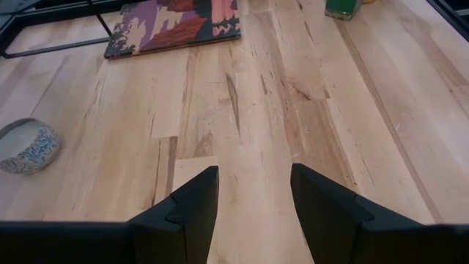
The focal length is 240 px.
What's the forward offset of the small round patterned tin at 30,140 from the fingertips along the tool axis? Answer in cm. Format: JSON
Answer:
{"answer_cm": 13.6}
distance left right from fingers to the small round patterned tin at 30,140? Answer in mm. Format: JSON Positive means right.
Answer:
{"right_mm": -231}
